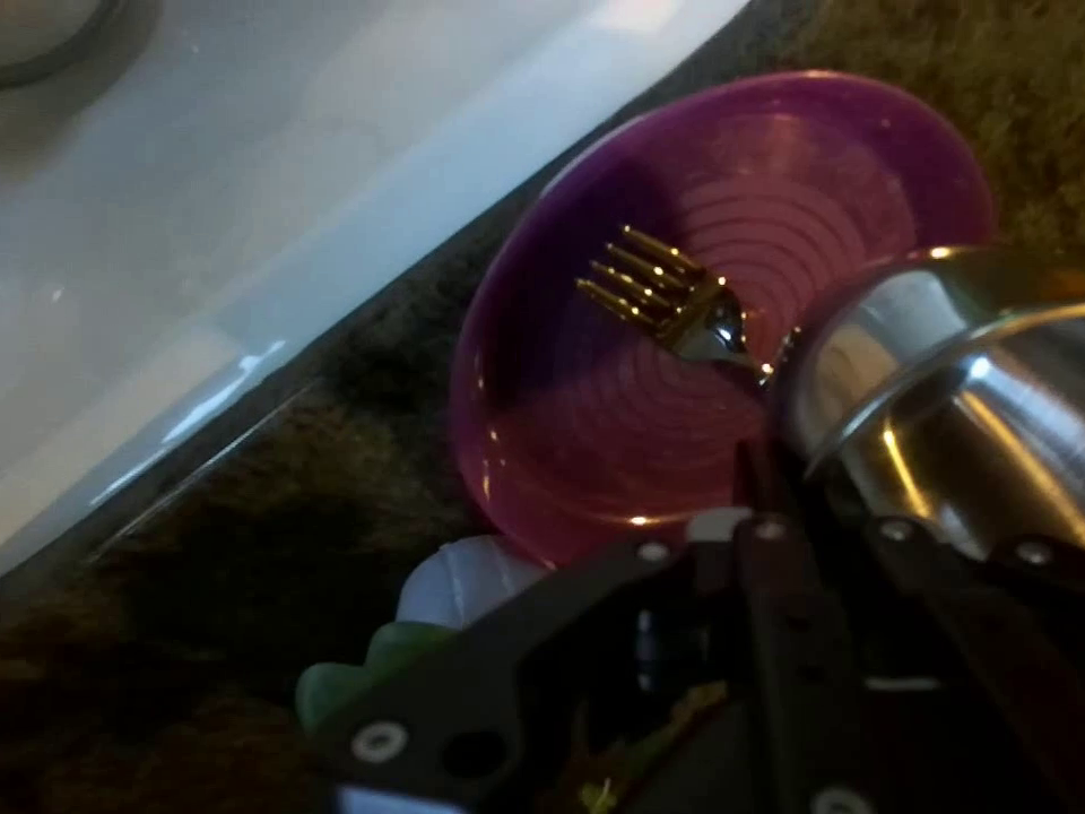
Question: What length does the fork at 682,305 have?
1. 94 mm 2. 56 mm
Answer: 2

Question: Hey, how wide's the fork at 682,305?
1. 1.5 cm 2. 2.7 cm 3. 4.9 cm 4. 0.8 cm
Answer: 2

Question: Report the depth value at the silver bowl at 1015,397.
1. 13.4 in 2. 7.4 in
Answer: 2

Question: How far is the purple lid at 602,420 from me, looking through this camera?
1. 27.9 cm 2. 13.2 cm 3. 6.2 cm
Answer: 1

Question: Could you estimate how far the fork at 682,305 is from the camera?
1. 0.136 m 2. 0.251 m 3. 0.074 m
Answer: 2

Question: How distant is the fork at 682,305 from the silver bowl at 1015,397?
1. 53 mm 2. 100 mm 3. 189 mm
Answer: 2

